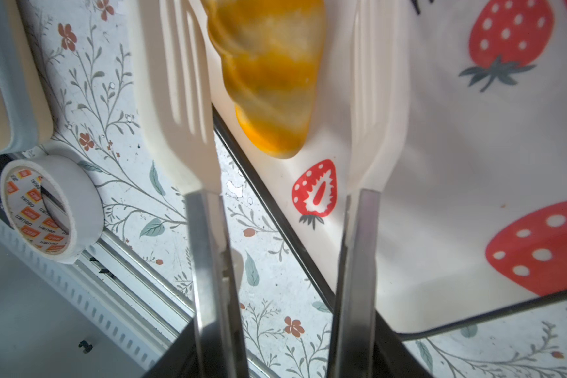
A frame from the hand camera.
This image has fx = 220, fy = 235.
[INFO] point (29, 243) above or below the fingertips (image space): above
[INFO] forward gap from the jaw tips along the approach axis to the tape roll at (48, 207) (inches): 5.3
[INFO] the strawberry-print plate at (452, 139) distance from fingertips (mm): 118
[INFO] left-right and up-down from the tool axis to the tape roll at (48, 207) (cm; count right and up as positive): [-25.4, -4.5]
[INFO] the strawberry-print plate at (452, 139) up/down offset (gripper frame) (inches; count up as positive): 2.0
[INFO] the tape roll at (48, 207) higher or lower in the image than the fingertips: higher
